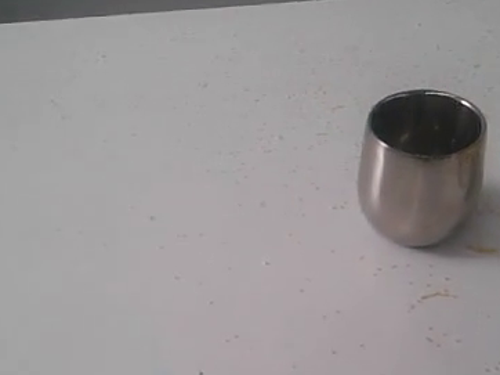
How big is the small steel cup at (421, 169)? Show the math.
True size ≈ 9.2 cm
Edge pixels: (409, 245), (434, 91)
Size in pixels = sqrt((434 - 409)^2 + (245 - 91)^2) = 156 px
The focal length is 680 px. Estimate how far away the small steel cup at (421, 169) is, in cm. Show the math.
Depth = focal length * true size / size in pixels = 680 * 9.2 / 156 = 40.1 cm
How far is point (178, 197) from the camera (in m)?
0.472
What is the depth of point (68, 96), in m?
0.569
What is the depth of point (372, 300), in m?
0.399
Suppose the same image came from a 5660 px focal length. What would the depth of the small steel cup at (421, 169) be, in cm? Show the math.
Depth = focal length * true size / size in pixels = 5660 * 9.2 / 156 = 333.8 cm
